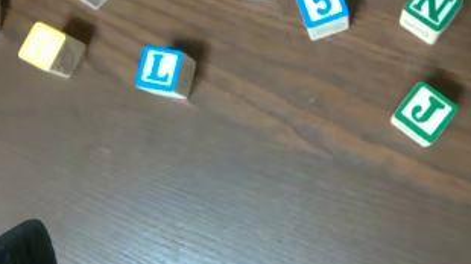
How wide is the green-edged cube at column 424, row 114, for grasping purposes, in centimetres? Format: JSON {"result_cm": 3.1}
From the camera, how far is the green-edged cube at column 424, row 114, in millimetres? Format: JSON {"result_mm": 313}
